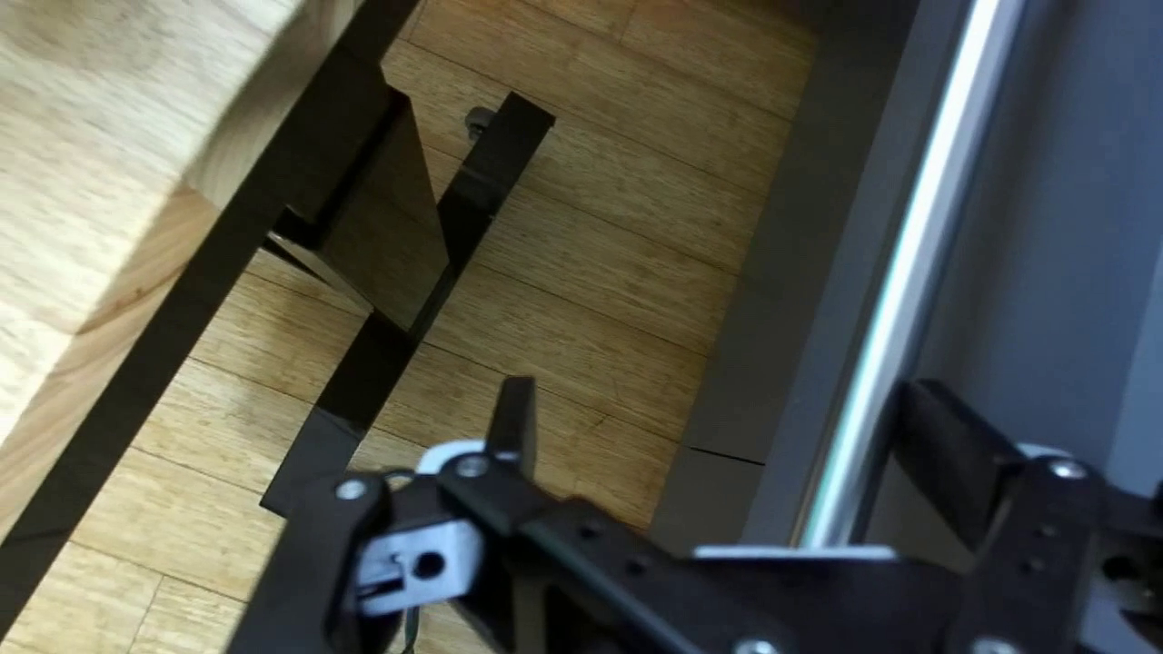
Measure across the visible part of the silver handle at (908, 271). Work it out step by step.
Physical span ≈ 1.1 cm
Edge pixels: (888, 265), (934, 280)
Apparent span = √((934 - 888)² + (280 - 265)²) = 48 px
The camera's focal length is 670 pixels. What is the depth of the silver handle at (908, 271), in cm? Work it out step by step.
Depth = focal length × physical span / apparent span = 670 × 1.1 / 48 = 15.4 cm
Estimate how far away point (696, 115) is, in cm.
104.4
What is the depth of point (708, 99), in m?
1.049
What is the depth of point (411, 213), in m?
0.492
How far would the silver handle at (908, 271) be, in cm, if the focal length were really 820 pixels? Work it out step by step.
Depth = focal length × physical span / apparent span = 820 × 1.1 / 48 = 18.8 cm
